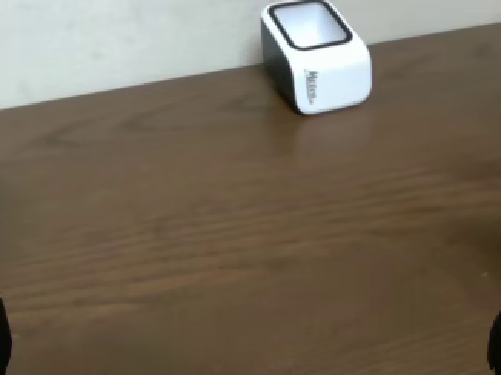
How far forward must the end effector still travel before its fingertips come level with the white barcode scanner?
417 mm
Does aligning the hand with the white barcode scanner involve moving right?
yes
